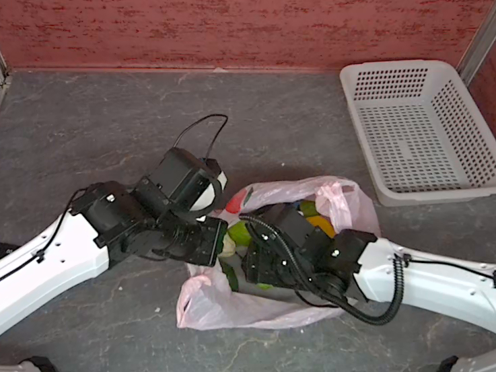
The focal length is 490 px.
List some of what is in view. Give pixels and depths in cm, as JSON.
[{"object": "pink printed plastic bag", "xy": [208, 299], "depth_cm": 67.1}, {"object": "white perforated plastic basket", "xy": [420, 130], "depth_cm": 112.2}]
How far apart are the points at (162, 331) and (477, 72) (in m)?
0.988
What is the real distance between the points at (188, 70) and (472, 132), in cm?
67.1
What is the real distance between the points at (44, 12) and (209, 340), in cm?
79.2
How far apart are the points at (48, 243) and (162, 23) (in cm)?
76.2
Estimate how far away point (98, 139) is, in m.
1.104
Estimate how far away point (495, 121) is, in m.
1.153
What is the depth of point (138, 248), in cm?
53.7
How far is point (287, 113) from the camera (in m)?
1.162
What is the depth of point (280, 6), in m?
1.116
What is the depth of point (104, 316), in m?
0.856
